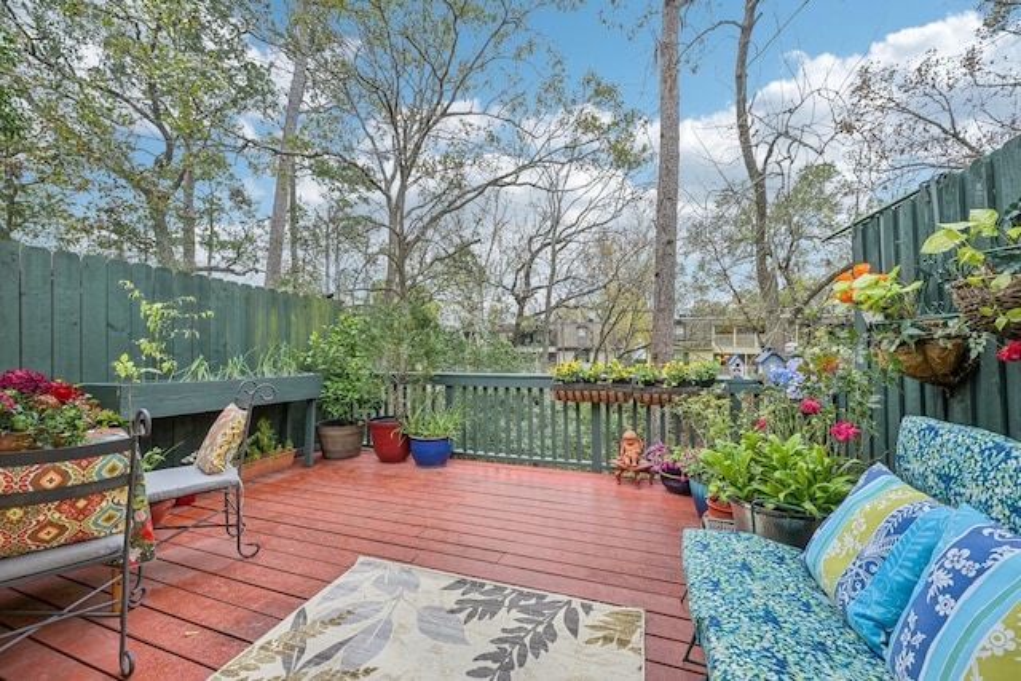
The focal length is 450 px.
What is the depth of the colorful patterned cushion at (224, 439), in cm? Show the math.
Edges: (241, 407), (205, 474)
Physical size: about 41.0 cm
Size in pixels = sqrt((241 - 205)^2 + (474 - 407)^2) = 76 px
Distance = focal length * physical size / size in pixels = 450 * 41.0 / 76 = 242.8 cm
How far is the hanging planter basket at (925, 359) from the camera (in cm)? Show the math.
Edges: (882, 364), (977, 360)
Physical size: about 33.1 cm
Size in pixels = sqrt((977 - 882)^2 + (364 - 360)^2) = 95 px
Distance = focal length * physical size / size in pixels = 450 * 33.1 / 95 = 156.8 cm
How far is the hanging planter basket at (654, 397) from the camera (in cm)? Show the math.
Edges: (633, 396), (675, 396)
Physical size: about 33.7 cm
Size in pixels = 675 - 633 = 42 px
Distance = focal length * physical size / size in pixels = 450 * 33.7 / 42 = 361.1 cm
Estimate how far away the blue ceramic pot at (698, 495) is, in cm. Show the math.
Edges: (693, 478), (699, 518)
Physical size: about 26.0 cm
Size in pixels = sqrt((699 - 693)^2 + (518 - 478)^2) = 40 px
Distance = focal length * physical size / size in pixels = 450 * 26.0 / 40 = 292.5 cm
